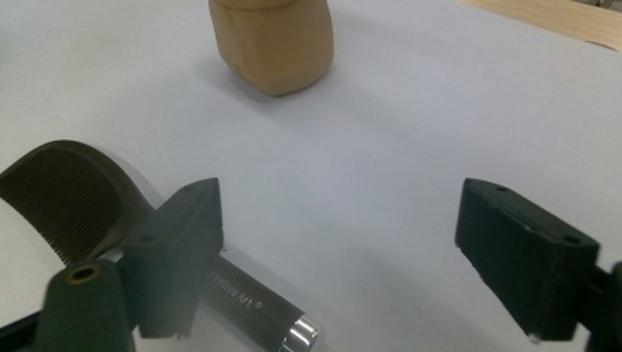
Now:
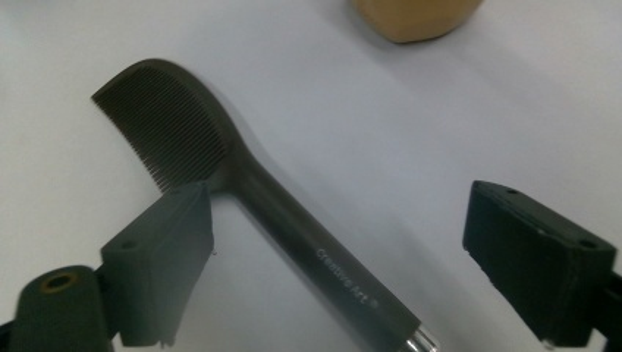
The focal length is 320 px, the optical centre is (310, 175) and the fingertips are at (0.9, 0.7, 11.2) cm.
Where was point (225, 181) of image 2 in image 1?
[121, 234]
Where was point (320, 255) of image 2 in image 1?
[214, 278]
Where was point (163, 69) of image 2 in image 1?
[65, 148]
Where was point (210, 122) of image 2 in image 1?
[109, 185]
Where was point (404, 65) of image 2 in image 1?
[285, 112]
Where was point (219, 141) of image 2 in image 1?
[117, 200]
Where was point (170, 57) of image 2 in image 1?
[73, 137]
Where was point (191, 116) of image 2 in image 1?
[91, 183]
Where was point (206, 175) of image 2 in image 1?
[104, 233]
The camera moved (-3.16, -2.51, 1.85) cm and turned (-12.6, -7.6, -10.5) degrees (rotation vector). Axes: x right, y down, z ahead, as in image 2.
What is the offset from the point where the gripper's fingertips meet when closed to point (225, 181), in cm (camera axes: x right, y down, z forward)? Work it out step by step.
Match in image 1: (121, 234)
Lens distortion: small
Corrected for the turn = (121, 234) rotated by (12.6, 7.6, 10.5) degrees = (174, 133)
Shift in x = 174 - 225 = -51 px
Pixels from centre = 174 - 310 = -136 px
Depth = (focal length × move right - pixels from centre × move ahead) / shift = (320 × (-3.16) - (-136) × 1.85) / (-51) = (-1011.2 - (-251.6)) / (-51) = -759.6 / (-51) = 14.9 cm
Right of the camera = (x - centre x) × depth / focal length = (225 - 310) × 14.9 / 320 = -4.0 cm
Down from the camera = (y - centre y) × depth / focal length = (181 - 175) × 14.9 / 320 = 0.3 cm
Offset = (right, down, depth) - fingertips = (-4.0, 0.3, 14.9) - (0.9, 0.7, 11.2) = (-4.9, -0.4, 3.7) cm
Between the fingers? no
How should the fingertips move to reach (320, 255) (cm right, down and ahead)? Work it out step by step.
Match in image 1: (214, 278)
Lens distortion: small
Corrected for the turn = (214, 278) rotated by (12.6, 7.6, 10.5) degrees = (252, 189)
Shift in x = 252 - 320 = -68 px
Pixels from centre = 252 - 310 = -58 px
Depth = (focal length × move right - pixels from centre × move ahead) / shift = (320 × (-3.16) - (-58) × 1.85) / (-68) = (-1011.2 - (-107.3)) / (-68) = -903.9 / (-68) = 13.3 cm
Right of the camera = (x - centre x) × depth / focal length = (320 - 310) × 13.3 / 320 = 0.4 cm
Down from the camera = (y - centre y) × depth / focal length = (255 - 175) × 13.3 / 320 = 3.3 cm
Offset = (right, down, depth) - fingertips = (0.4, 3.3, 13.3) - (0.9, 0.7, 11.2) = (-0.5, 2.6, 2.1) cm
Between the fingers? no
